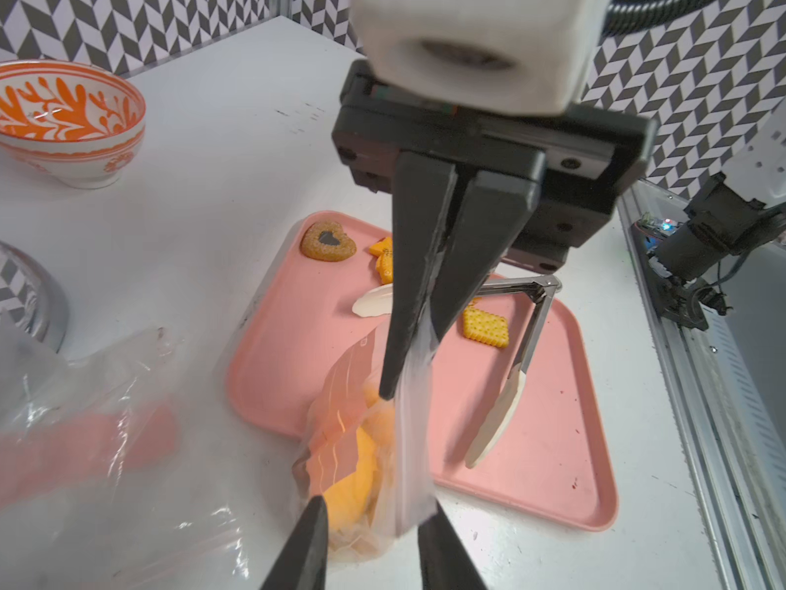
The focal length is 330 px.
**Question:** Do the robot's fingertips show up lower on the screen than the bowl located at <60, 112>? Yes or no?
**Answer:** Yes.

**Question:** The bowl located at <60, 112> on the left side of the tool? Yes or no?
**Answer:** yes

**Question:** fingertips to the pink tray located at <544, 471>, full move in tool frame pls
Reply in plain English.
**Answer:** The hand-frame displacement from the fingertips to the pink tray located at <544, 471> is 14.6 centimetres to the right, 13.2 centimetres down and 11.5 centimetres forward.

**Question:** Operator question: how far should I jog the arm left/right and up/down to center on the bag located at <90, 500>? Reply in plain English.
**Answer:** Pointing the fingers straight at the bag located at <90, 500> calls for a shift of 14.9 centimetres to the left and 8.3 centimetres down.

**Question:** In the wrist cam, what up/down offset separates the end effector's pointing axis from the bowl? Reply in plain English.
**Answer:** According to the wrist camera, the bowl sits relative to the claw's center line at 10.4 centimetres up.

